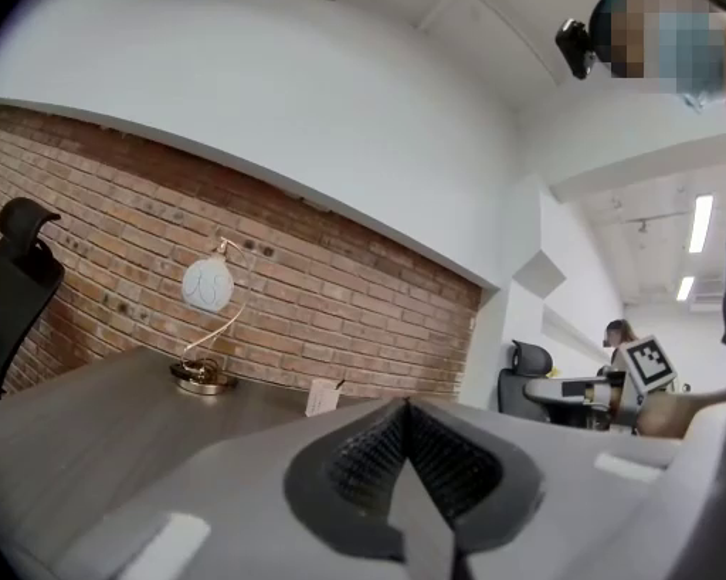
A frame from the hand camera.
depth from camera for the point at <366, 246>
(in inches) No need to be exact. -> Approximately 35 inches.
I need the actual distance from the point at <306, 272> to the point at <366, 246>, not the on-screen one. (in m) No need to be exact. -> Approximately 0.27 metres.
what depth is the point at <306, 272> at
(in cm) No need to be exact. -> Approximately 80 centimetres.
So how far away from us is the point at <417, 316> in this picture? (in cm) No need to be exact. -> Approximately 95 centimetres.
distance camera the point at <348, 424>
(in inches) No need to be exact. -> Approximately 3 inches.
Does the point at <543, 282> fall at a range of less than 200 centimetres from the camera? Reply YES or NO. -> YES.
